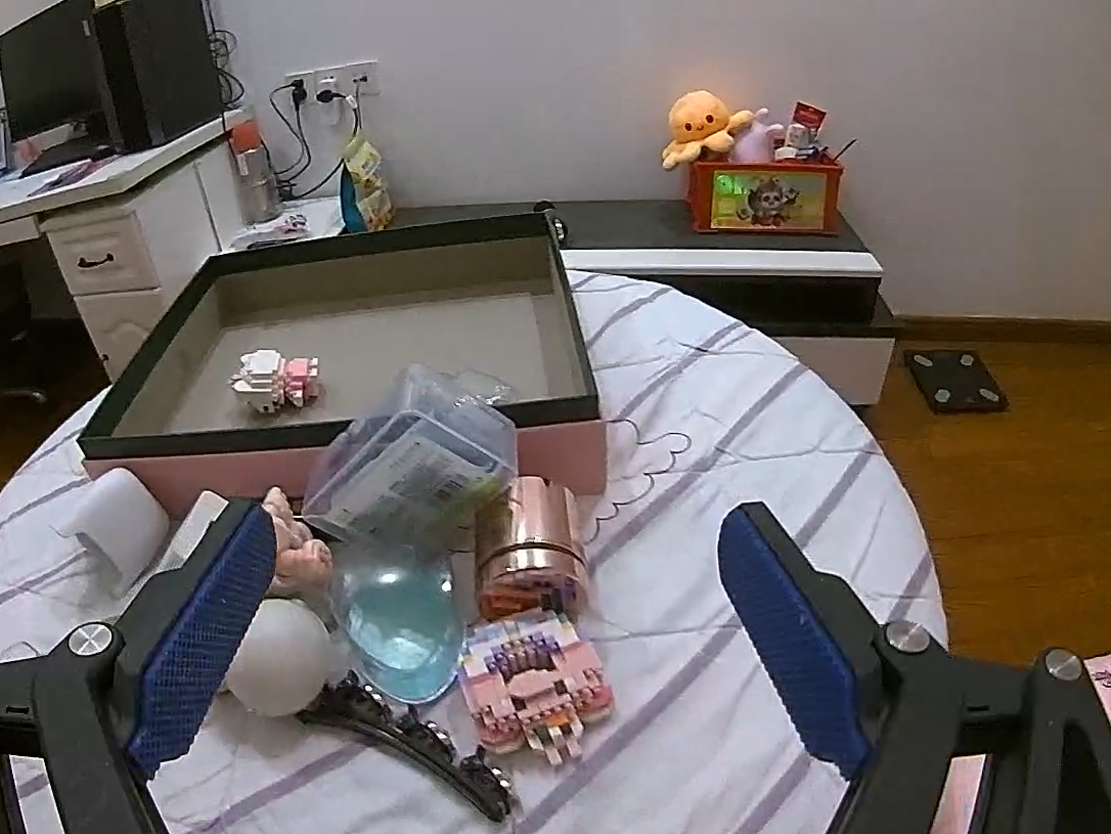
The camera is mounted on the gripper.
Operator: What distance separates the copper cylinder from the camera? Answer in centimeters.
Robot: about 23 centimetres
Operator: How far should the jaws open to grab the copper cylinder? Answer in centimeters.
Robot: about 4 centimetres
